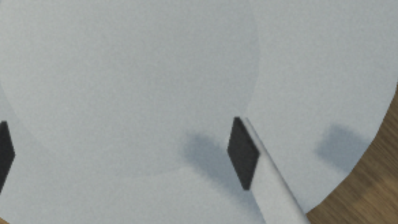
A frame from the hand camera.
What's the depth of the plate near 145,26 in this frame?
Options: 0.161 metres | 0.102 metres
0.161 metres

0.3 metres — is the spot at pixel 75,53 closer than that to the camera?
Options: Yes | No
Yes

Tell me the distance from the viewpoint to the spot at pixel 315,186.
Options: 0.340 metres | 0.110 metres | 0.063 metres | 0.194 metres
0.194 metres

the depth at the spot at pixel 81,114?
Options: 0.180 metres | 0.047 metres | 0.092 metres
0.180 metres

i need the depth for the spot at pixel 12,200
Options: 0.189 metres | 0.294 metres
0.189 metres

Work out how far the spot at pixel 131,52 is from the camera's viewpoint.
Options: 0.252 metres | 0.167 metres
0.167 metres

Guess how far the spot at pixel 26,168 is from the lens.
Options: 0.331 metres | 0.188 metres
0.188 metres

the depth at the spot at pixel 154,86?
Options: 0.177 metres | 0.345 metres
0.177 metres

